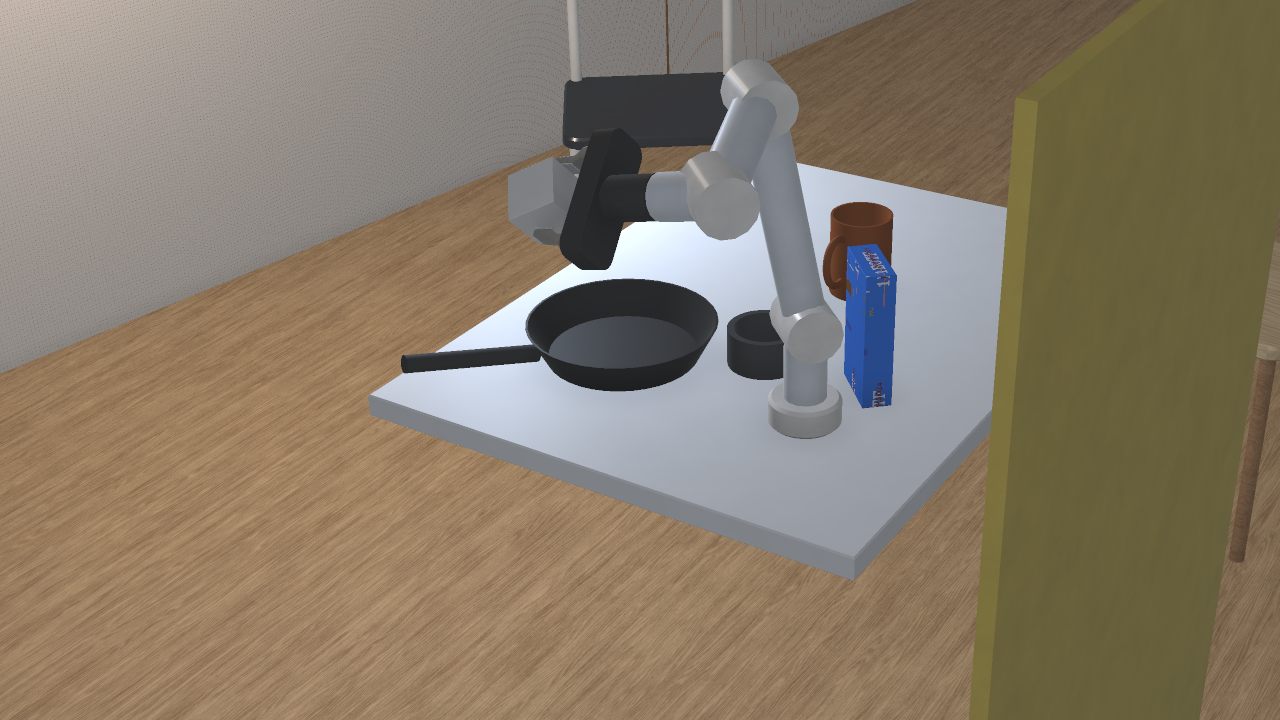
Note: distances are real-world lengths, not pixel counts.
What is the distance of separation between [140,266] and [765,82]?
2.836 metres

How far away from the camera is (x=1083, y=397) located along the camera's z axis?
1784 millimetres

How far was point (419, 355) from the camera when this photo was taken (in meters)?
2.062

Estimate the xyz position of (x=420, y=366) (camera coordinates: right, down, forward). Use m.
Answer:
(-0.257, 0.008, 2.058)

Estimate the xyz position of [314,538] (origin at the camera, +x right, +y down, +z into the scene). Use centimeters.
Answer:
(-64.2, 35.2, 346.6)

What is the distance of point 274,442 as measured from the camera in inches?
149.26

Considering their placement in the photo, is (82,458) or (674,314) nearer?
(674,314)

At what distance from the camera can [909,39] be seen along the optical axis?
5974 millimetres

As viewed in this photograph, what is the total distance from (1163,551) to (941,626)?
939 millimetres

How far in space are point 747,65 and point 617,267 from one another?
0.624 m

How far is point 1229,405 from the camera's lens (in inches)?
93.50

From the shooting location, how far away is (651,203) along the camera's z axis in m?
1.734

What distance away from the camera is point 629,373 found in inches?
82.09

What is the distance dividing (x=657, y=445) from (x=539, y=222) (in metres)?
0.324

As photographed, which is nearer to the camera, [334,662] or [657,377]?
[657,377]

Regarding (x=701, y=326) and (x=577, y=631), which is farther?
(x=577, y=631)

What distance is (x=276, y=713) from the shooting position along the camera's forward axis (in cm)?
300.7

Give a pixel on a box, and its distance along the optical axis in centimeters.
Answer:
(870, 325), 201.1 centimeters
